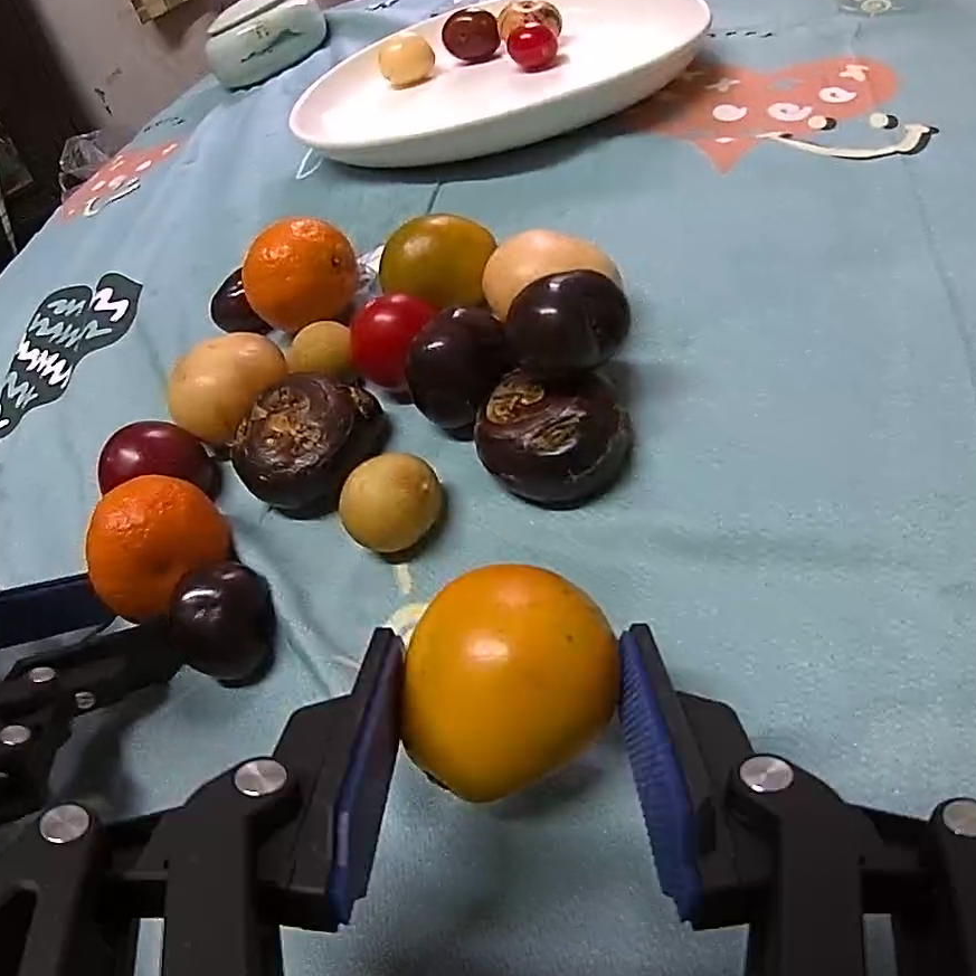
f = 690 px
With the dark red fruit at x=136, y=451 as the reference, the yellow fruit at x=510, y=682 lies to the right in the picture.
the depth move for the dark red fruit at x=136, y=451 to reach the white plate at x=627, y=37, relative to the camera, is farther
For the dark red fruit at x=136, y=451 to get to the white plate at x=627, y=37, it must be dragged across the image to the right.
